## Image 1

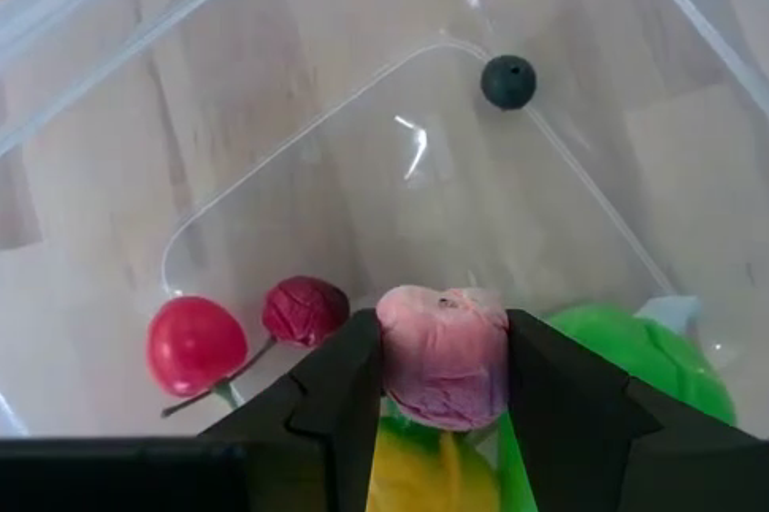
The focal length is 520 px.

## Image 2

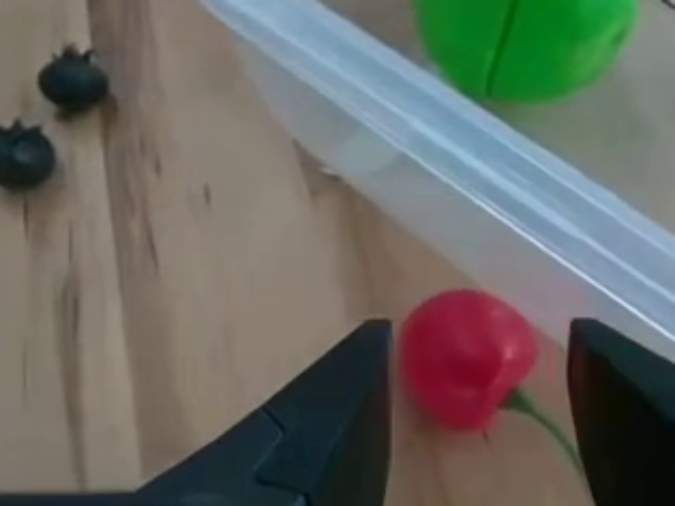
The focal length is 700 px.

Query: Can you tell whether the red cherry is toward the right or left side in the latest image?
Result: right
